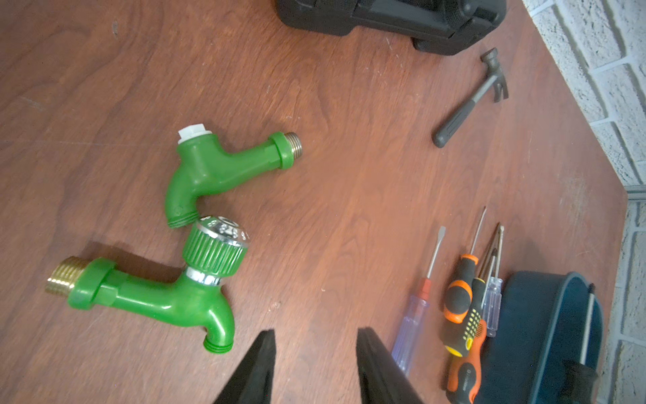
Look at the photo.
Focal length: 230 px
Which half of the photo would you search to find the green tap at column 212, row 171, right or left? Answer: left
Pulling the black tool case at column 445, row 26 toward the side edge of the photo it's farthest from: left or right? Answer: left
